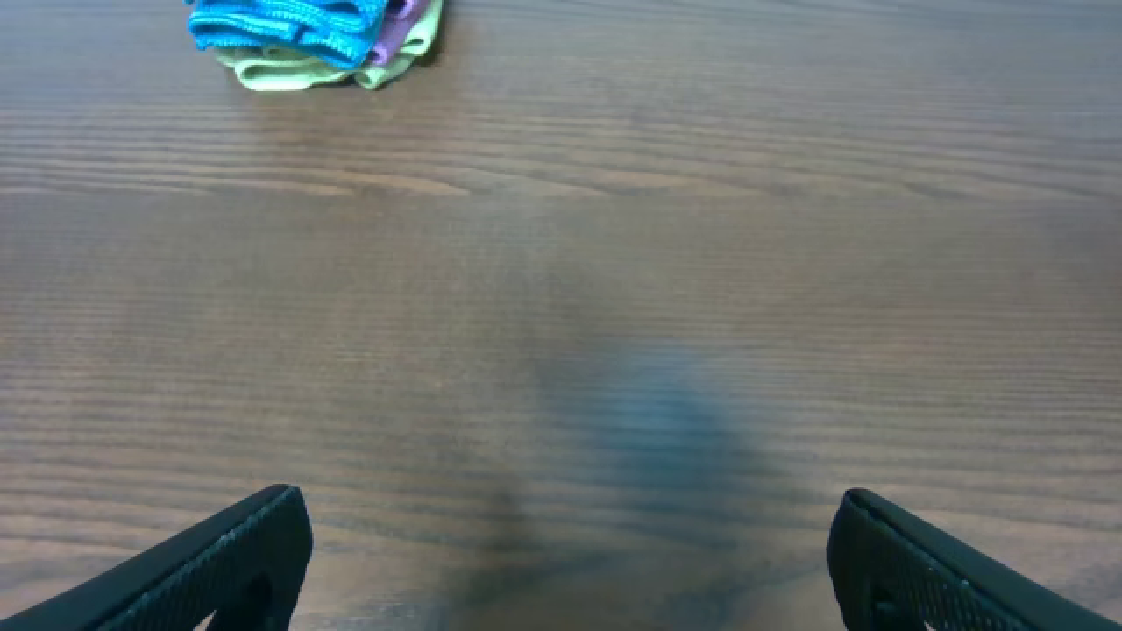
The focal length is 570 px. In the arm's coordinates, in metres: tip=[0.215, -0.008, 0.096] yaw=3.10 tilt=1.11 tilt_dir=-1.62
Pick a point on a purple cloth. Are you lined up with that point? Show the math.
Purple cloth: at (398, 28)
Where the gripper would land if lowered straight down: (551, 629)
Offset right in the picture ~ -0.105 m
Offset up in the picture ~ 0.328 m
Picture right, in the arm's axes = (cos(yaw), sin(yaw)) = (cos(3.10), sin(3.10)) = (-0.999, 0.042)
Picture up, in the arm's axes = (-sin(yaw), cos(yaw)) = (-0.042, -0.999)
Move = offset right * picture right + offset up * picture up = -0.105 * (-0.999, 0.042) + 0.328 * (-0.042, -0.999) = (0.091, -0.332) m
New position = tip + move = (0.215, -0.008) + (0.091, -0.332) = (0.306, -0.340) m
Length of the move = sqrt(0.091**2 + (-0.332)**2) = 0.344 m
Lined up (within 0.02 m)? 0.344 >= 0.02, so no
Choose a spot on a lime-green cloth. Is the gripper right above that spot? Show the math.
Lime-green cloth: at (274, 69)
Where the gripper would land if lowered straight down: (551, 629)
Offset right in the picture ~ -0.176 m
Offset up in the picture ~ 0.296 m
Picture right, in the arm's axes = (cos(yaw), sin(yaw)) = (cos(3.10), sin(3.10)) = (-0.999, 0.042)
Picture up, in the arm's axes = (-sin(yaw), cos(yaw)) = (-0.042, -0.999)
Move = offset right * picture right + offset up * picture up = -0.176 * (-0.999, 0.042) + 0.296 * (-0.042, -0.999) = (0.163, -0.303) m
New position = tip + move = (0.215, -0.008) + (0.163, -0.303) = (0.378, -0.311) m
Length of the move = sqrt(0.163**2 + (-0.303)**2) = 0.344 m
Lined up (within 0.02 m)? 0.344 >= 0.02, so no
